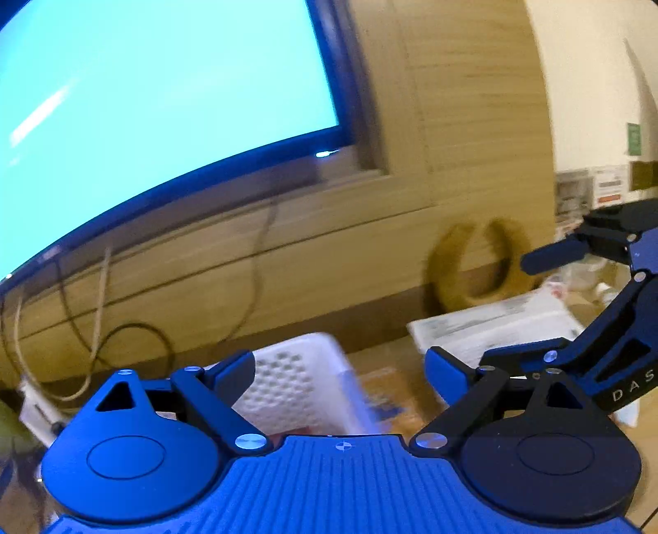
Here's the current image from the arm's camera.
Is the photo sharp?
No, it's somewhat blurry.
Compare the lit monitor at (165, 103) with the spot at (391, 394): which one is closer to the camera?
the lit monitor
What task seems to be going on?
Unclear; nothing is visibly being gripped.
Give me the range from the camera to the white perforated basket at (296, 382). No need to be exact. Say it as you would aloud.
three hundred seventeen millimetres
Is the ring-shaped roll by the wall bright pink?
No, the ring-shaped roll is yellowish-tan.
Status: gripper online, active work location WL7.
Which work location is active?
WL7
